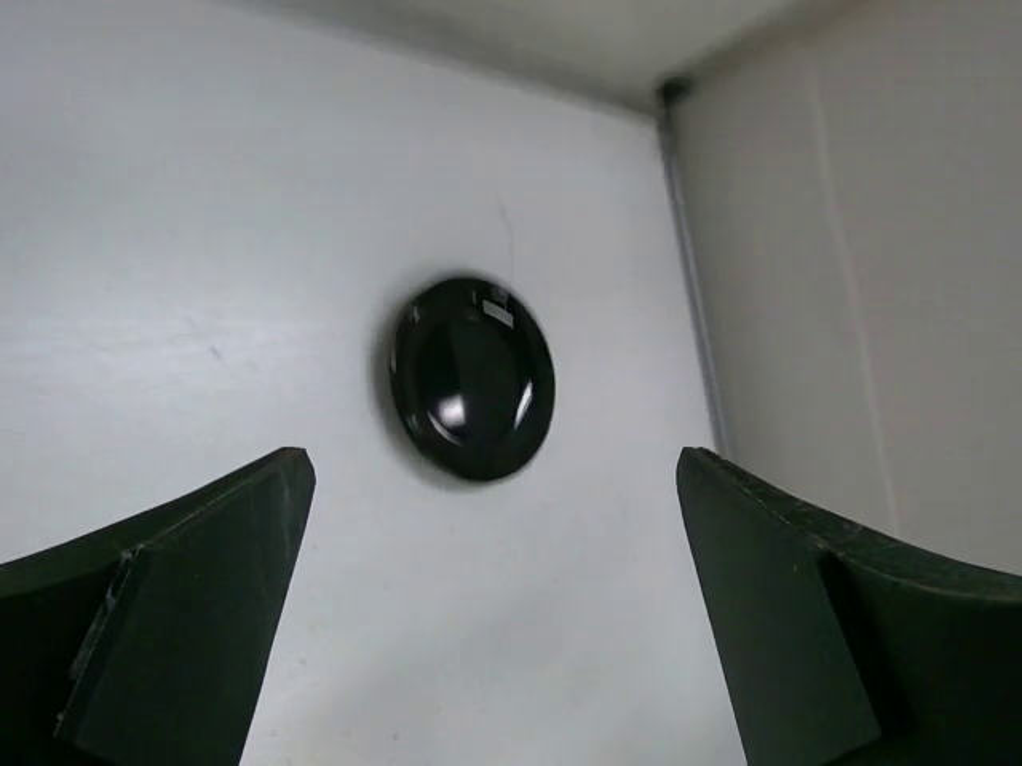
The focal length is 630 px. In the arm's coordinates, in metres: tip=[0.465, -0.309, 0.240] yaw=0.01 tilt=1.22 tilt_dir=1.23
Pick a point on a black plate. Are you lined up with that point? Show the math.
Black plate: pixel (470, 358)
Going straight down, the gripper lands at: (188, 486)
Offset right in the image ≈ 0.177 m
Offset up in the image ≈ 0.095 m
Image right, in the arm's axes = (cos(yaw), sin(yaw)) = (cos(0.01), sin(0.01)) = (1.000, 0.010)
Image up, in the arm's axes = (-sin(yaw), cos(yaw)) = (-0.010, 1.000)
Move = offset right × image right + offset up × image up = 0.177 × (1.000, 0.010) + 0.095 × (-0.010, 1.000) = (0.176, 0.097) m
Target = tip + move = (0.465, -0.309) + (0.176, 0.097) = (0.641, -0.212) m
Distance to move = √(0.176² + 0.097²) = 0.201 m
Lined up (within 0.02 m)? 0.201 ≥ 0.02, so no
